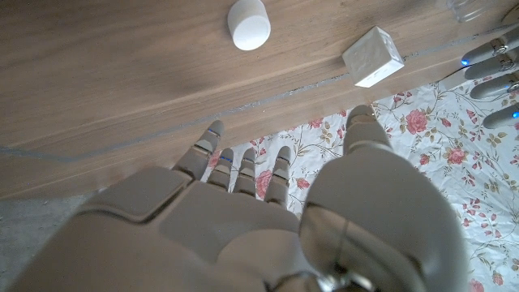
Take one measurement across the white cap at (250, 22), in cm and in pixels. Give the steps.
True size ≈ 3.6 cm
Endpoints: (229, 29), (268, 18)
Size in the image = √((268 − 229)² + (29 − 18)²) = 41 px
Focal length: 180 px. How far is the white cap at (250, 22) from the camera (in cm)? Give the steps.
Distance from the camera = focal length × true size / size in the image = 180 × 3.6 / 41 = 15.8 cm
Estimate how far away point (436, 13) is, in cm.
26.8
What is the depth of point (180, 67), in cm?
20.3
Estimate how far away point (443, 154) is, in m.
0.66
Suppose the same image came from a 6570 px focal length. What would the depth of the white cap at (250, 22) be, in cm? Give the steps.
Distance from the camera = focal length × true size / size in the image = 6570 × 3.6 / 41 = 576.9 cm
